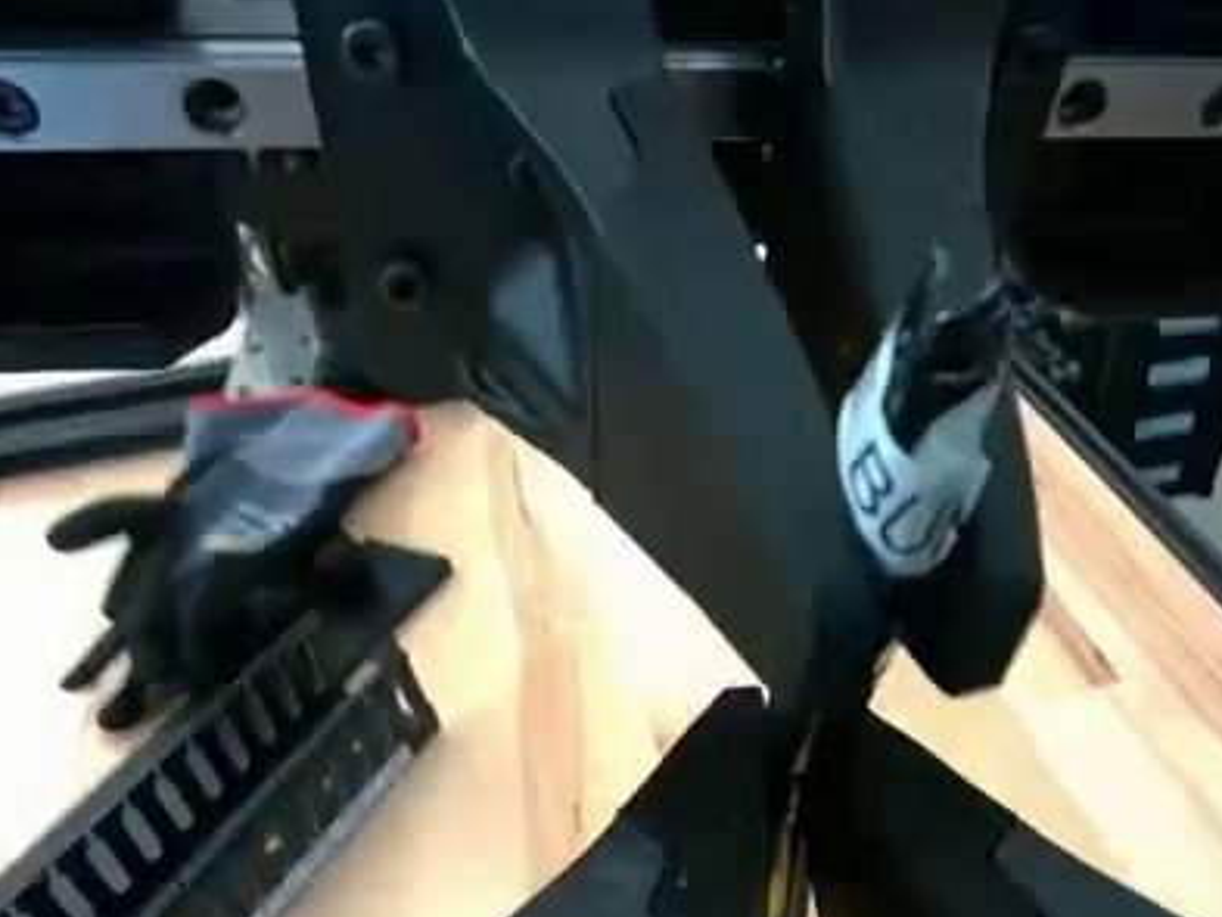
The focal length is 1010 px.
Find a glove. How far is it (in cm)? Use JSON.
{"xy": [240, 551], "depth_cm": 44.3}
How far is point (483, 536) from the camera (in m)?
0.505
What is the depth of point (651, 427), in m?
0.089
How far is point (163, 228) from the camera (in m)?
0.119
